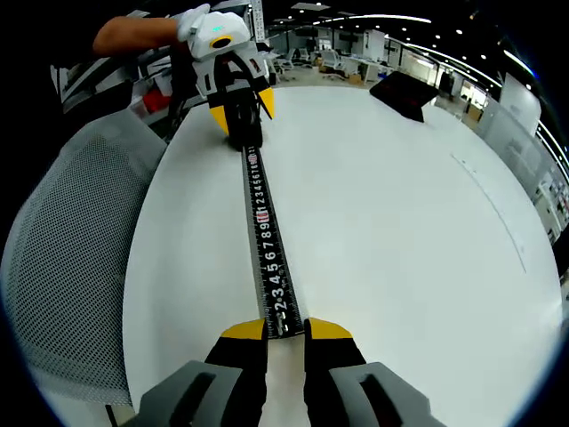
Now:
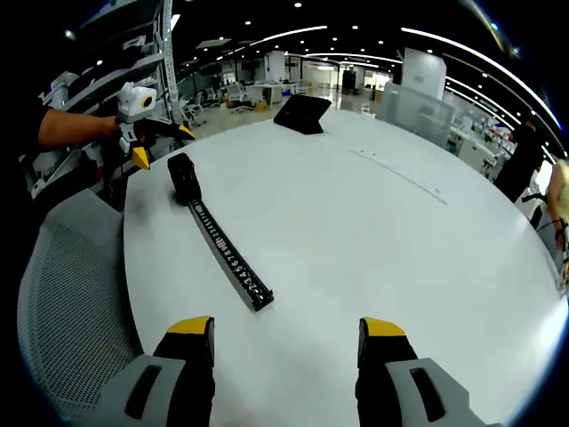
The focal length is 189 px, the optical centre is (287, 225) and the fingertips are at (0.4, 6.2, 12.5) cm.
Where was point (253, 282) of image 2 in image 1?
[285, 299]
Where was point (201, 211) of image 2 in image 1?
[254, 162]
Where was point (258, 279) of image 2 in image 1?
[293, 297]
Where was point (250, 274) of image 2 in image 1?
[285, 284]
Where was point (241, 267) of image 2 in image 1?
[277, 266]
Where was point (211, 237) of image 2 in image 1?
[252, 203]
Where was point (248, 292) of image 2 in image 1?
[271, 309]
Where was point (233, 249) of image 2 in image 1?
[276, 232]
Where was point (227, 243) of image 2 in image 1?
[271, 219]
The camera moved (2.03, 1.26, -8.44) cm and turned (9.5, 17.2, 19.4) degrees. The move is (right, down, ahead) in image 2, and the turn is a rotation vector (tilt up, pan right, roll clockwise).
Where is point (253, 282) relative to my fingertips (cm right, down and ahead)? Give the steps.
Same point in image 1: (285, 299)
Lens distortion: small
Corrected for the turn = (285, 299) rotated by (-9.5, -17.2, -19.4) degrees = (259, 347)
Parallax in y = 347 - 282 = 65 px
Pixels from centre = 347 - 225 = 122 px
Depth = (focal length * move down - pixels from centre * move ahead) / parallax = (189 * 1.26 - 122 * (-8.44)) / 65 = (238.14 - (-1029.68)) / 65 = 1267.82 / 65 = 19.5 cm
Right of the camera: about -3.6 cm
Down from the camera: about 6.1 cm
From the fingertips = (right, down, depth) - fingertips = (-3.6, 6.1, 19.5) - (0.4, 6.2, 12.5) = (-4.0, -0.1, 7.0) cm
Is that point where the fingertips would close? no
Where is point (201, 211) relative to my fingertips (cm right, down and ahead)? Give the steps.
Same point in image 1: (254, 162)
Lens distortion: too large to triangulate
Depth by eye: about 29.0 cm
Right of the camera: about -14.2 cm
Down from the camera: about -2.4 cm
From the fingertips = (right, down, depth) - fingertips = (-14.2, -2.4, 29.0) - (0.4, 6.2, 12.5) = (-14.6, -8.6, 16.5) cm
Is that point where the fingertips would close? no
